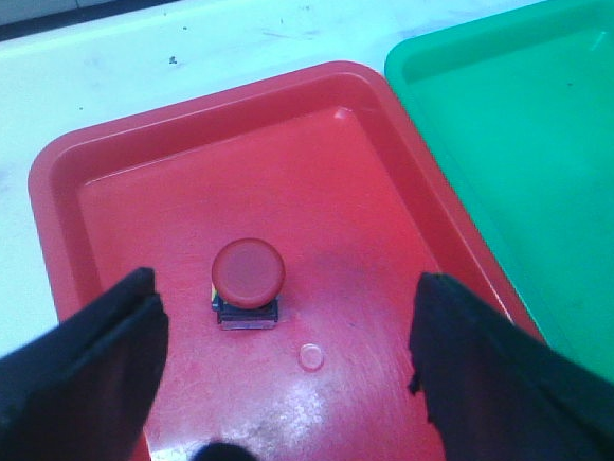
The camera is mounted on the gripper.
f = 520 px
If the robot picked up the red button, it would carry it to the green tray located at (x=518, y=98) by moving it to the right in the frame.
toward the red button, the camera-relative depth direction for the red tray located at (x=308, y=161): closer
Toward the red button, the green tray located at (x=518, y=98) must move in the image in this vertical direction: down.
